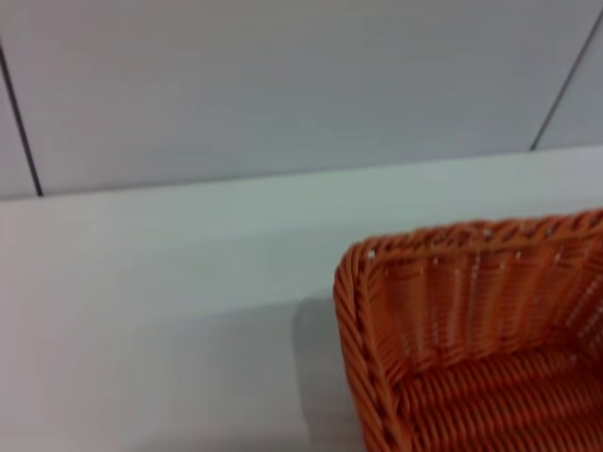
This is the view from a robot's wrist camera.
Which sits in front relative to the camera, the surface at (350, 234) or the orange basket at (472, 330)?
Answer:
The orange basket at (472, 330).
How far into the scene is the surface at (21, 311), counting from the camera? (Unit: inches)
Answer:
I'd say 15.4 in.
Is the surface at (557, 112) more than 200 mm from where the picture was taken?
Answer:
yes
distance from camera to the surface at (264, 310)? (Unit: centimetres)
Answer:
Maybe 41.2 cm.
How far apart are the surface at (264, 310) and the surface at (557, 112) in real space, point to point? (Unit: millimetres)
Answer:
330 mm
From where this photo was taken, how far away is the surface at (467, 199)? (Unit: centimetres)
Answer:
Roughly 51.1 cm.
